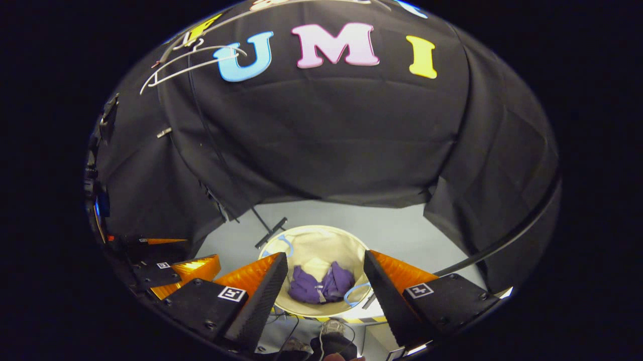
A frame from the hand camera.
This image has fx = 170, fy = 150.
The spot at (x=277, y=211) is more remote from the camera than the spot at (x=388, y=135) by 435 mm.
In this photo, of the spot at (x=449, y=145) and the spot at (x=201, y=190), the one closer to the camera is the spot at (x=449, y=145).
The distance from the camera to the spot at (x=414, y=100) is 551 mm.
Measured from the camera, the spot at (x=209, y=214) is 1008 mm away.
